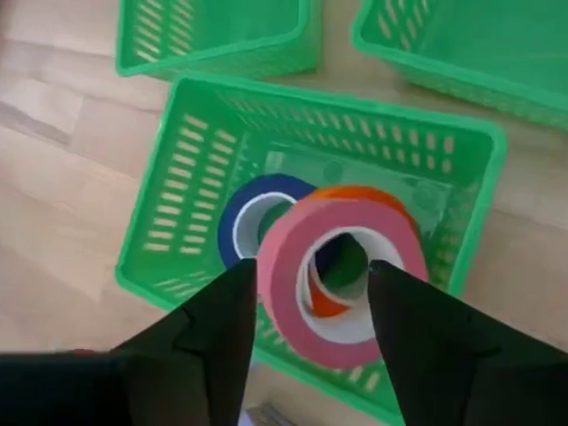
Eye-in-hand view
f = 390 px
Measured against the small green plastic basket @ 188,154, the pink tape roll @ 341,281 falls to the right in the image.
Sliding the pink tape roll @ 341,281 over to the small green plastic basket @ 188,154 would move it in the image in this vertical direction: up.
